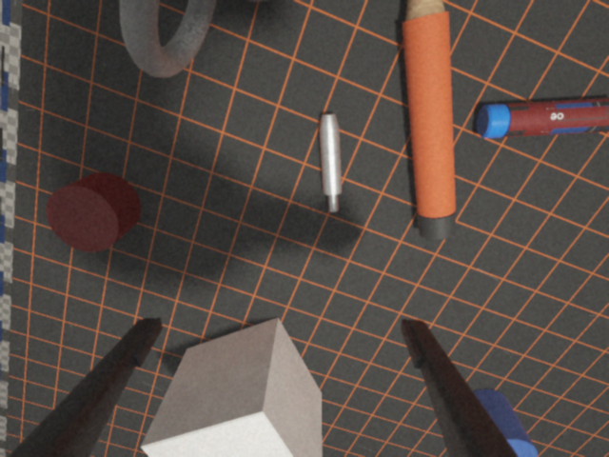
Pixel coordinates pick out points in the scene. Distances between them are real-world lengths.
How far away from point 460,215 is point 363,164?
6.2 centimetres

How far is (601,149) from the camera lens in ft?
0.592

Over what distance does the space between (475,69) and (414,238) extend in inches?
3.56

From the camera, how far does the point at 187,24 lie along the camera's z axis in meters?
0.140

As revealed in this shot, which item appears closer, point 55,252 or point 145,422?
point 55,252

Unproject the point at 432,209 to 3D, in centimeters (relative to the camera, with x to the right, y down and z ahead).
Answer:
(6.4, -0.9, 17.8)

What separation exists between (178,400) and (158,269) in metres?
0.076

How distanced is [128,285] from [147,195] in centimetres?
6.4

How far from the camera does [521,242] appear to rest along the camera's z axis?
0.203 m

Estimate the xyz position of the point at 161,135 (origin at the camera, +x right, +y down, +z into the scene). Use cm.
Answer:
(-7.5, -4.8, 18.6)

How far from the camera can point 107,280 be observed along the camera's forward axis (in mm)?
224

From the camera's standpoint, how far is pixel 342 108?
6.98 inches

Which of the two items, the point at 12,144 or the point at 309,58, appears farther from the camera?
the point at 12,144

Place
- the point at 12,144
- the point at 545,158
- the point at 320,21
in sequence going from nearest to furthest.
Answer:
the point at 320,21 → the point at 545,158 → the point at 12,144

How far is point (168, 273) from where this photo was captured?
0.221m

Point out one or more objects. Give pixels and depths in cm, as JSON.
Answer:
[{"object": "cylinder", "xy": [93, 211], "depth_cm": 17.7}, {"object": "plug", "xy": [330, 159], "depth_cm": 17.8}, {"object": "marker", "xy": [431, 115], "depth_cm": 16.0}, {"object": "box", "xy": [240, 400], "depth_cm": 17.9}]

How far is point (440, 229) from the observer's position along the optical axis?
18.2 cm

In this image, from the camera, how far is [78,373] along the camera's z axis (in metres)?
0.258
